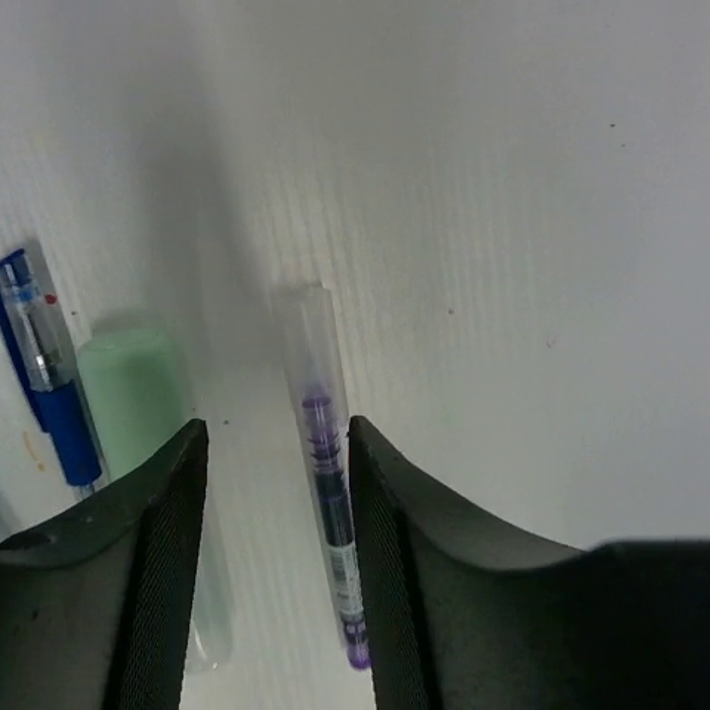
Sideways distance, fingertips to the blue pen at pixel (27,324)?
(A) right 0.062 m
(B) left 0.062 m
(B) left 0.062 m
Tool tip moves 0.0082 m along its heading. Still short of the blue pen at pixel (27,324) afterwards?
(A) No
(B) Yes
(B) Yes
